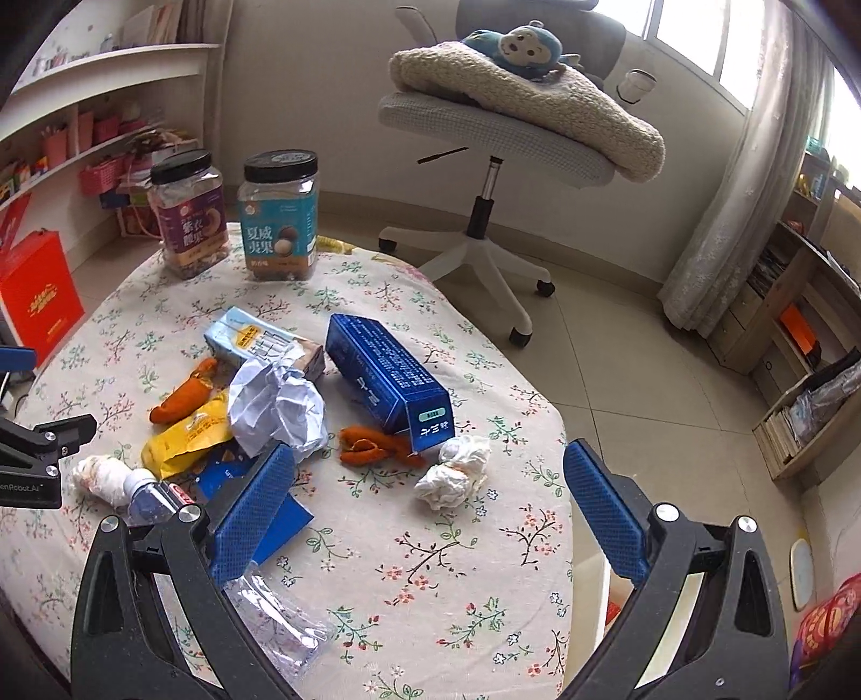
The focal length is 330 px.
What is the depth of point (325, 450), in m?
0.254
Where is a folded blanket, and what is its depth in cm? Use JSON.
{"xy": [538, 102], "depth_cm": 41.7}
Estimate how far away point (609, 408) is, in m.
0.737
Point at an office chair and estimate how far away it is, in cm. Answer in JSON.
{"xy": [495, 134], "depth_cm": 47.7}
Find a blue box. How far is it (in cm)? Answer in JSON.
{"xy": [387, 376], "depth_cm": 24.9}
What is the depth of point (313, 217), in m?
0.368
